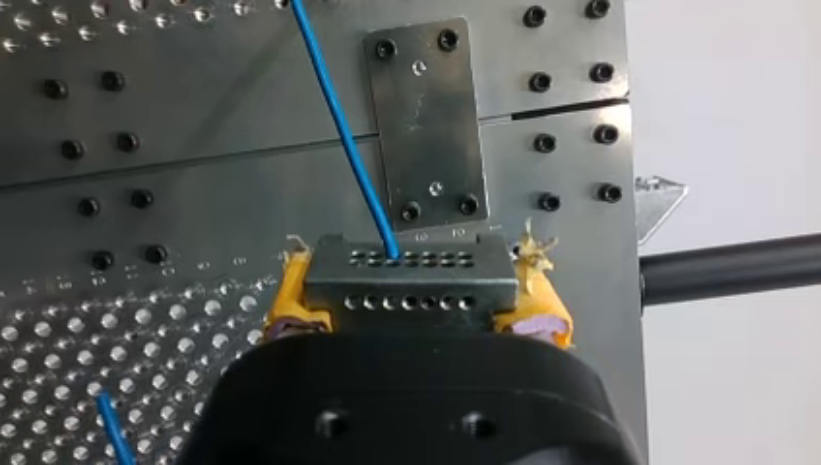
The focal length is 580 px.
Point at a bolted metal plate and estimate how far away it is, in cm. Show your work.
Location: (421, 72)
Endpoints: (380, 132), (477, 118)
Apparent size = sqrt((477 - 380)**2 + (132 - 118)**2) = 98 px
True size ~ 5.0 cm
Distance from the camera = focal length * true size / apparent size = 580 * 5.0 / 98 = 29.6 cm
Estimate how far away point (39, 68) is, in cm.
29.7
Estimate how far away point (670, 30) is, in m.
0.322
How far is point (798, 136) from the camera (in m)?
0.339
